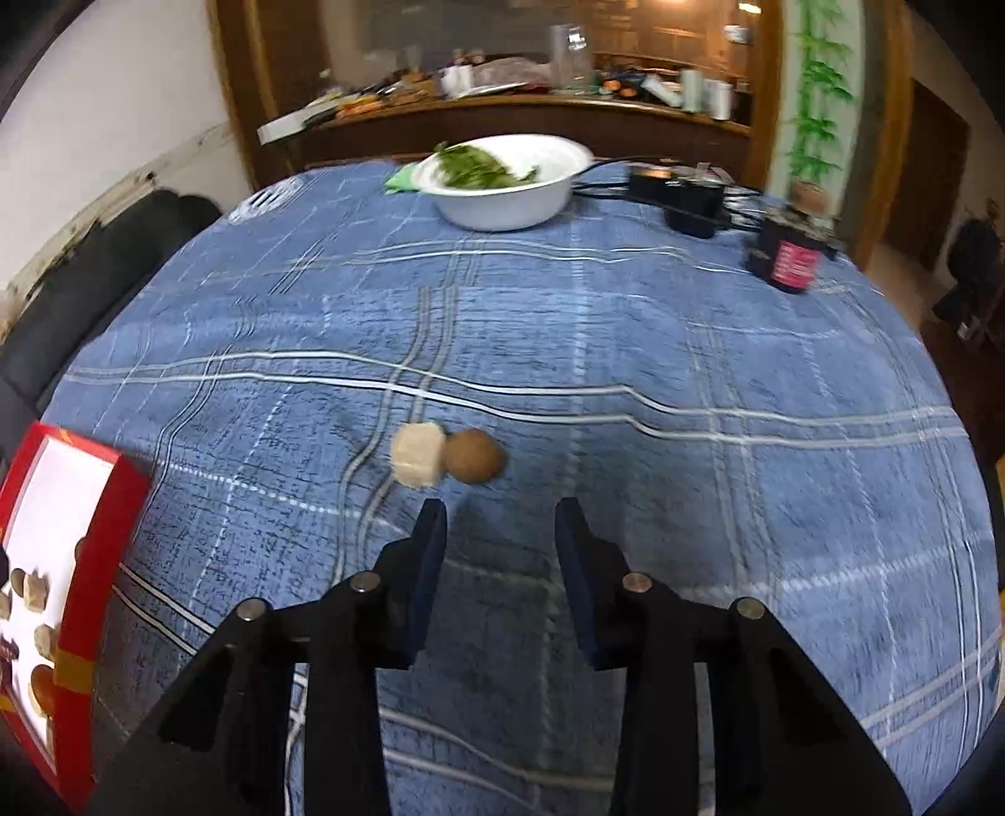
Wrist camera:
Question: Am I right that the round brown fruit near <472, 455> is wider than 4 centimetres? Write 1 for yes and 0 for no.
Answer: 0

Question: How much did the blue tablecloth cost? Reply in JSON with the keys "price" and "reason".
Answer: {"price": null, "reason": "The photo doesn't show what the tablecloth cost, so I can't tell."}

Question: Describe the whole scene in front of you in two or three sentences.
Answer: Your two dark gripper fingers reach over a table covered with a blue cloth patterned with pale lines, where a small pale block and a round brown object sit side by side. A red-edged box holding several small items is at the left, and a white bowl of leafy greens and some dark electronic-looking devices with cables are at the far side. Behind the table is a wooden-framed opening with a cluttered ledge.

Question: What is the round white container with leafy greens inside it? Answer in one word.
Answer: Bowl

